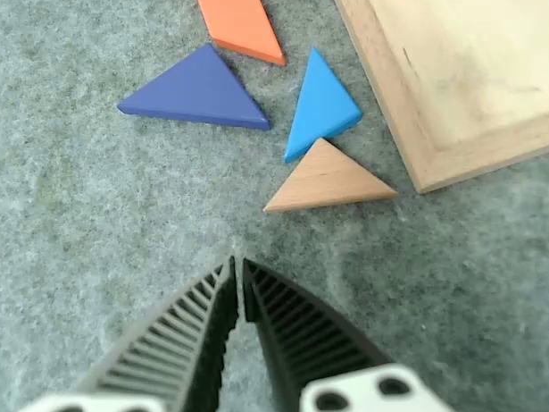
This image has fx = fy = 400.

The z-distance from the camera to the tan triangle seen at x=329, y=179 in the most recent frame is 14 centimetres.
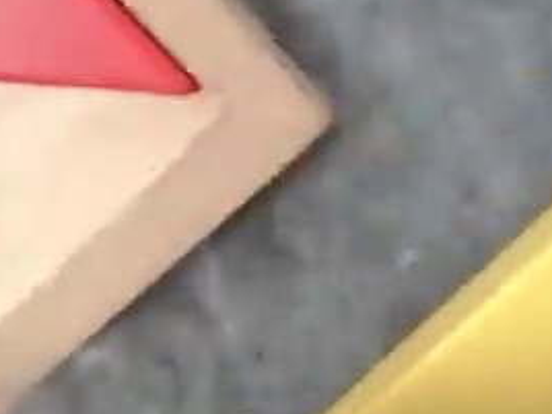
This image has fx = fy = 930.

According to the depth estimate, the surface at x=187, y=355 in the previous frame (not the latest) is 9 centimetres from the camera.
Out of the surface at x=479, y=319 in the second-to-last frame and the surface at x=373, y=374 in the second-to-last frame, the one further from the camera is the surface at x=479, y=319 in the second-to-last frame.
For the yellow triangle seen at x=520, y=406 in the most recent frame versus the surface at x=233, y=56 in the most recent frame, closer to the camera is the yellow triangle seen at x=520, y=406 in the most recent frame.
